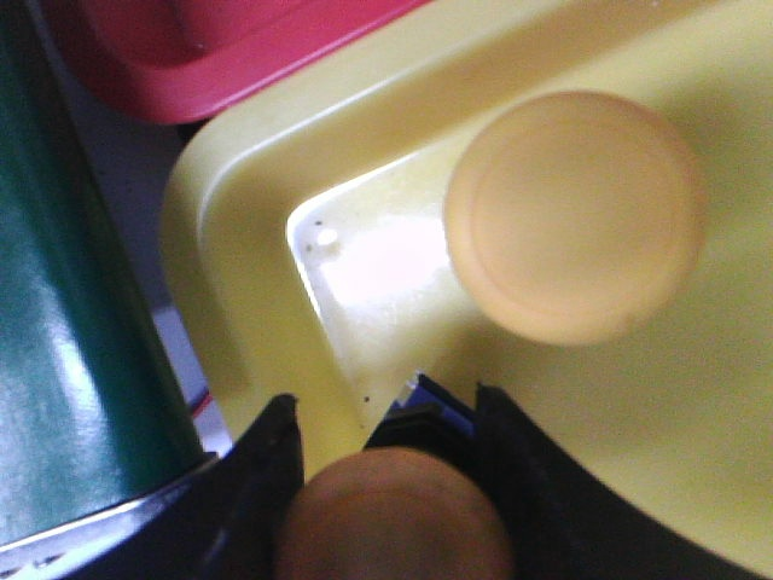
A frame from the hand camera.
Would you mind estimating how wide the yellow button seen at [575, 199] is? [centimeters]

3.8

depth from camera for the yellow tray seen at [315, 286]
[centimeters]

18.3

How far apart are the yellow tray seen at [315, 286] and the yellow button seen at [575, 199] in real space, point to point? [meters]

0.106

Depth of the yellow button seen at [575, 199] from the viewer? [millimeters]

91

